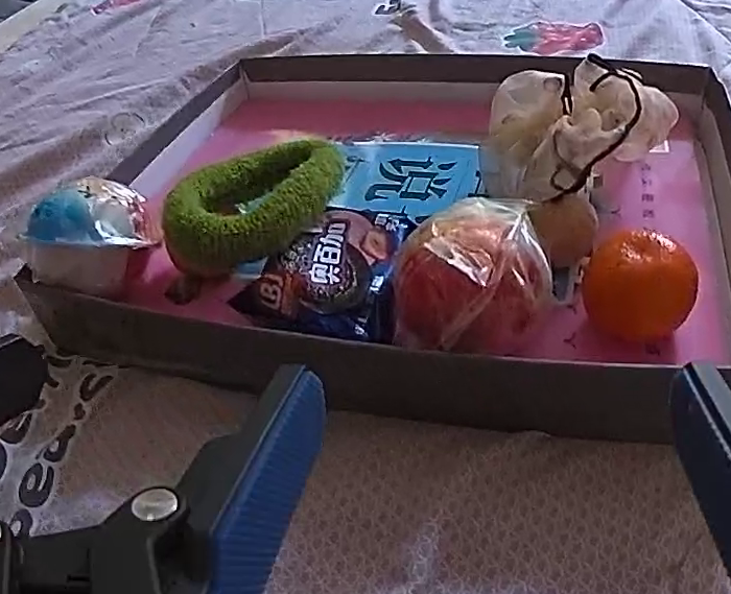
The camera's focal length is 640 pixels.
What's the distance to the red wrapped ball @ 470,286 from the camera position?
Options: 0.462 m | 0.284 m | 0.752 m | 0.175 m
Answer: 0.175 m
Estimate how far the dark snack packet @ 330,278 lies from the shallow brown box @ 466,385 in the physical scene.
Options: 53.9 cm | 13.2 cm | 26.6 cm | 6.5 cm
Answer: 6.5 cm
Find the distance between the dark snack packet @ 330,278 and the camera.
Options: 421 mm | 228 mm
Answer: 228 mm
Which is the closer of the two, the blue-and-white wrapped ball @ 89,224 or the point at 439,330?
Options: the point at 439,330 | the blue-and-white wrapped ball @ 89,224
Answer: the point at 439,330
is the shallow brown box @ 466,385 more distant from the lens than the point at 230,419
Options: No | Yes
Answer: No
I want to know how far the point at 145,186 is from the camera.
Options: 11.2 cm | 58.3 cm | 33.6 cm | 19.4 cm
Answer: 33.6 cm
